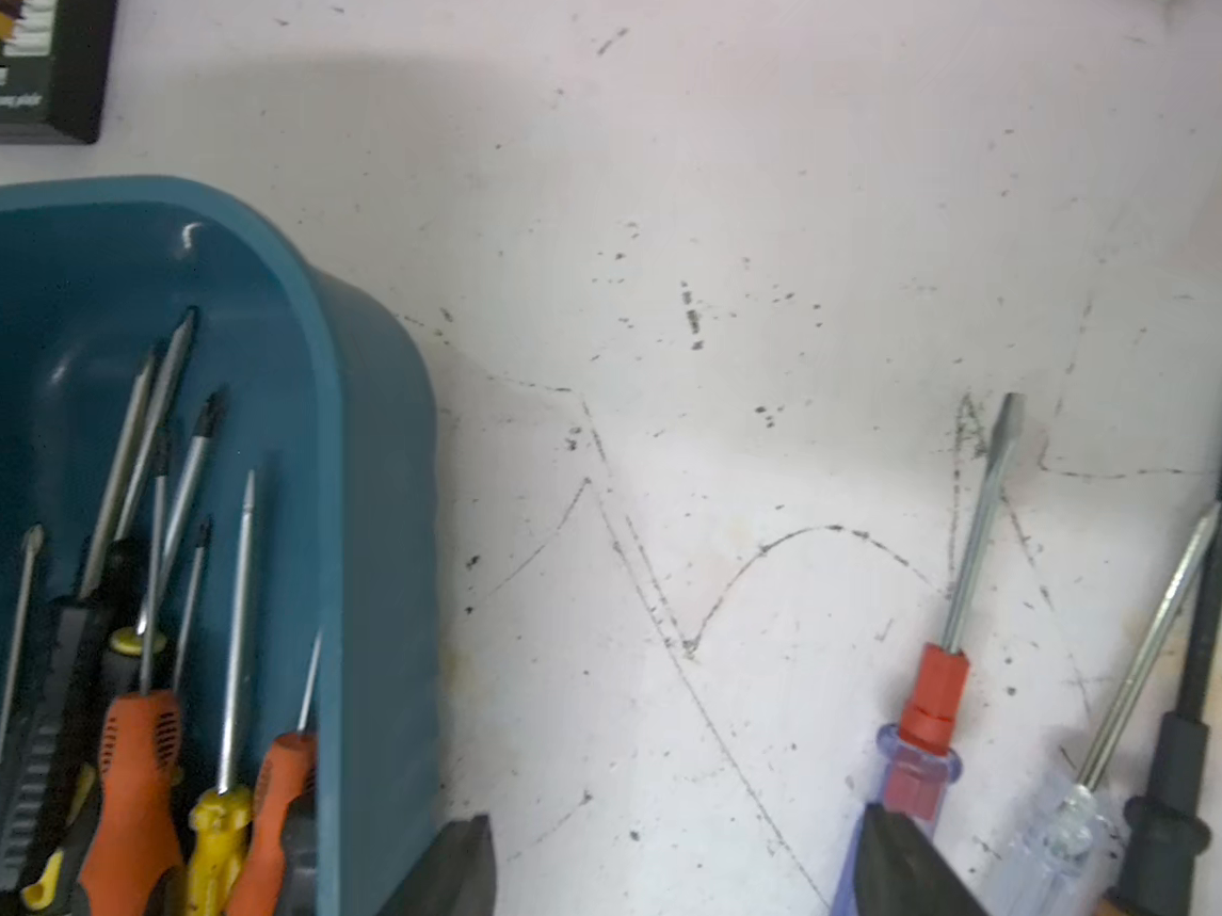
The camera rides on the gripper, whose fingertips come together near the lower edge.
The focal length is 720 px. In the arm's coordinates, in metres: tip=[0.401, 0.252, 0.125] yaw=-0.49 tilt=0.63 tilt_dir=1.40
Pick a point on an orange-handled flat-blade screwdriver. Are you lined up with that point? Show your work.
Orange-handled flat-blade screwdriver: pixel (289, 761)
Going straight down, the gripper lands at: (757, 704)
Error right in the image ≈ -0.128 m
Error up in the image ≈ -0.016 m
Image right, in the arm's axes = (cos(yaw), sin(yaw)) = (cos(-0.49), sin(-0.49)) = (0.882, -0.471)
Image up, in the arm's axes = (-sin(yaw), cos(yaw)) = (0.471, 0.882)
Move = error right * image right + error up * image up = -0.128 * (0.882, -0.471) + (-0.016) * (0.471, 0.882) = (-0.120, 0.046) m
Goal = tip + move = (0.401, 0.252) + (-0.120, 0.046) = (0.281, 0.298) m
Distance to move = sqrt((-0.120)^2 + 0.046^2) = 0.129 m
Lined up (within 0.02 m)? 0.129 >= 0.02, so no
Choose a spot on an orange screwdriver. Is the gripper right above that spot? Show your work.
Orange screwdriver: pixel (133, 872)
Going straight down, the gripper lands at: (757, 704)
Error right in the image ≈ -0.166 m
Error up in the image ≈ -0.043 m
Image right, in the arm's axes = (cos(yaw), sin(yaw)) = (cos(-0.49), sin(-0.49)) = (0.882, -0.471)
Image up, in the arm's axes = (-sin(yaw), cos(yaw)) = (0.471, 0.882)
Move = error right * image right + error up * image up = -0.166 * (0.882, -0.471) + (-0.043) * (0.471, 0.882) = (-0.167, 0.040) m
Goal = tip + move = (0.401, 0.252) + (-0.167, 0.040) = (0.234, 0.292) m
Distance to move = sqrt((-0.167)^2 + 0.040^2) = 0.172 m
Lined up (within 0.02 m)? 0.172 >= 0.02, so no
